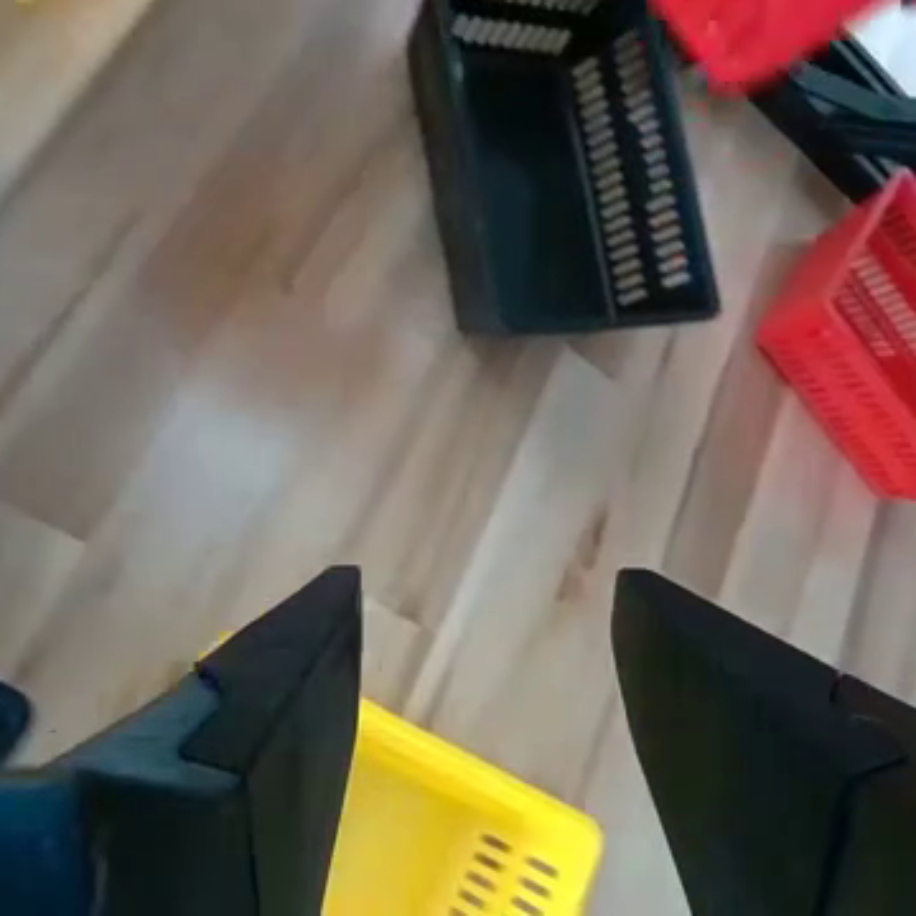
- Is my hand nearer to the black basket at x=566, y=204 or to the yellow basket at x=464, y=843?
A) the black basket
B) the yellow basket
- B)
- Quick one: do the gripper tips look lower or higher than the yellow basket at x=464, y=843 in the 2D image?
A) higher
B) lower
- A)
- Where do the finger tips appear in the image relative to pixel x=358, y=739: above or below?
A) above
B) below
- A)
